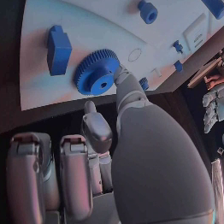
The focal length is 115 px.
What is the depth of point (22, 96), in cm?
9.5
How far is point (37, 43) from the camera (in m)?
0.067
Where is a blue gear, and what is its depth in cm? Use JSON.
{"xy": [98, 71], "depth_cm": 12.5}
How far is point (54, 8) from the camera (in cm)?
5.6
